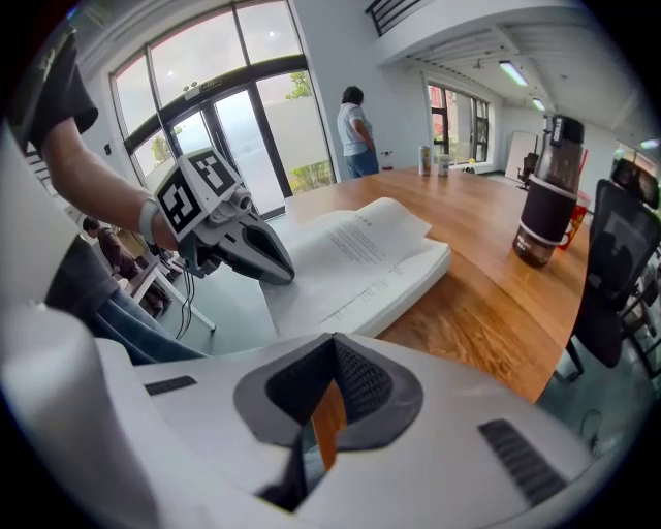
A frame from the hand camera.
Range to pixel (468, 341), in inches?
approx. 5.3 in

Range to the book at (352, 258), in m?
approx. 0.223 m

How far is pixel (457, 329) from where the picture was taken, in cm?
approx. 15.1 cm

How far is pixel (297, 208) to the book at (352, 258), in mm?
approx. 489 mm

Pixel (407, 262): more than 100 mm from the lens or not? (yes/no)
yes

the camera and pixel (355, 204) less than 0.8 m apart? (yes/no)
yes

